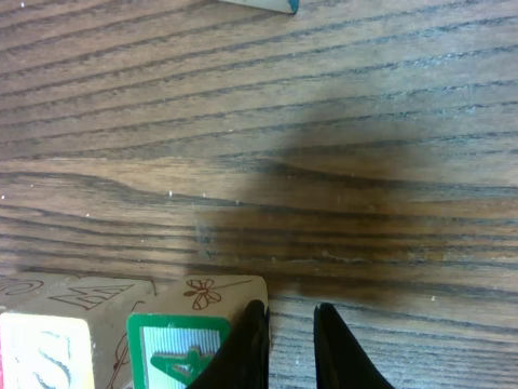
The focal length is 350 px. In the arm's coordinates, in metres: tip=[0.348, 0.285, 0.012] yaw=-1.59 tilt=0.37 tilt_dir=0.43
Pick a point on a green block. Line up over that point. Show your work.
Green block: at (179, 346)
Where the gripper would land: (309, 294)
Offset right in the image: about -0.027 m
Offset up in the image: about -0.002 m
Image right, in the arm's axes = (cos(yaw), sin(yaw)) = (cos(-1.59), sin(-1.59)) = (-0.019, -1.000)
Image up, in the arm's axes = (-sin(yaw), cos(yaw)) = (1.000, -0.019)
Move = offset right * image right + offset up * image up = -0.027 * (-0.019, -1.000) + (-0.002) * (1.000, -0.019) = (-0.001, 0.027) m
New position = tip + move = (0.348, 0.285) + (-0.001, 0.027) = (0.347, 0.312) m
Distance to move = sqrt((-0.001)^2 + 0.027^2) = 0.027 m
Lined up already (within 0.02 m)? 0.027 >= 0.02, so no
